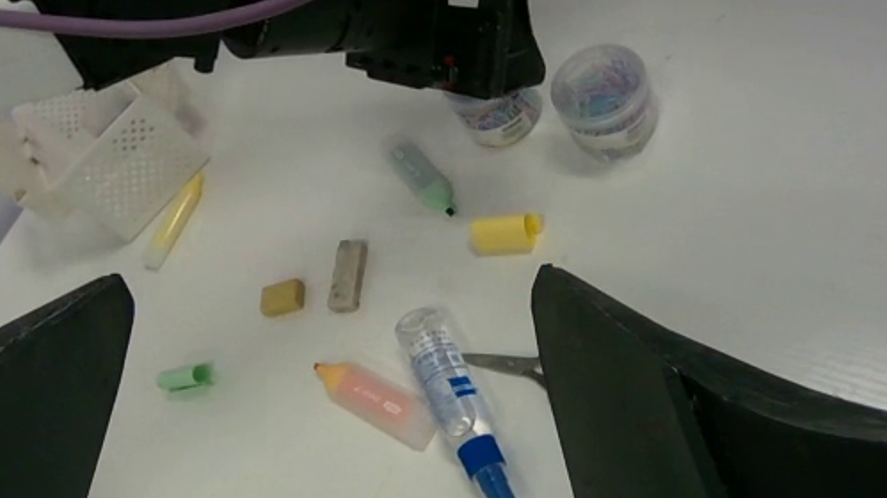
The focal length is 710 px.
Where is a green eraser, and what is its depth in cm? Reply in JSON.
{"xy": [187, 377], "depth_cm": 52.9}
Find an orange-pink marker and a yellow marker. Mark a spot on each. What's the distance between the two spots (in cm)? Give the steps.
Orange-pink marker: pixel (379, 402), depth ≈ 44.4 cm
Yellow marker: pixel (175, 221), depth ≈ 65.7 cm
Offset in the image plane ≈ 21.2 cm
Depth offset = 65.7 − 44.4 = 21.3 cm
Straight-line distance = √(offset in the image plane² + depth offset²) = √(21.2² + 21.3²) = 30.1 cm
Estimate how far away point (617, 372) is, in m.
0.102
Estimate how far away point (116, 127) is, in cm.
63.1
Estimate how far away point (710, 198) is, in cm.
41.2
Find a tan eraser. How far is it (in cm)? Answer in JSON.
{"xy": [351, 274], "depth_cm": 51.3}
